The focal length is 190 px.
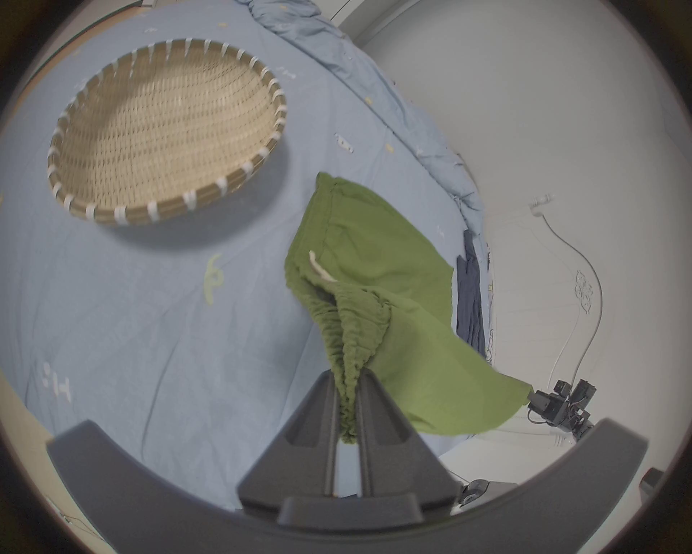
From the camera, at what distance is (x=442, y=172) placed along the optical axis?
629 mm

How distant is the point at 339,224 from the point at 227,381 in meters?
0.243

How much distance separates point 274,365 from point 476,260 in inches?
32.80

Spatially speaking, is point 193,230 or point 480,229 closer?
point 193,230

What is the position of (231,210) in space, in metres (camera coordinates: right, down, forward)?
(-0.136, -0.079, 0.192)

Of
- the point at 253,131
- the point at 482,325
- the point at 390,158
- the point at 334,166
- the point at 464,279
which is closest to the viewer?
the point at 253,131

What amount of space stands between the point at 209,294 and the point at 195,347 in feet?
0.185

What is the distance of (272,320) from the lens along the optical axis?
8.14 inches

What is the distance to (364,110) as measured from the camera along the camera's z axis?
0.421 meters

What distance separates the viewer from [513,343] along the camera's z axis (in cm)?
72.4

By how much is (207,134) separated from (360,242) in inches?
10.34

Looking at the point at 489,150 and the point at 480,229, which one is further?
the point at 489,150

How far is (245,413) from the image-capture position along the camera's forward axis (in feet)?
0.537

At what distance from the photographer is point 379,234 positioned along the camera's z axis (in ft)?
1.042

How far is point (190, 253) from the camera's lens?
0.521 feet

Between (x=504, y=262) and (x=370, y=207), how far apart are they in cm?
113.3

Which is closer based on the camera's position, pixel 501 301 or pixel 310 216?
pixel 310 216

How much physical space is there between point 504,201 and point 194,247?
175.6cm

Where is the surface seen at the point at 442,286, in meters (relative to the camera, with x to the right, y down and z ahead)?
(0.266, 0.025, 0.483)

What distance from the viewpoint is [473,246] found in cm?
78.9

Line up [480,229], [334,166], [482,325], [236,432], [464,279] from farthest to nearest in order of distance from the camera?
[480,229], [482,325], [464,279], [334,166], [236,432]

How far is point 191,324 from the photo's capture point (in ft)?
0.494

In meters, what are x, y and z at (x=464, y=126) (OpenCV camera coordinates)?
(0.926, -1.187, 1.053)
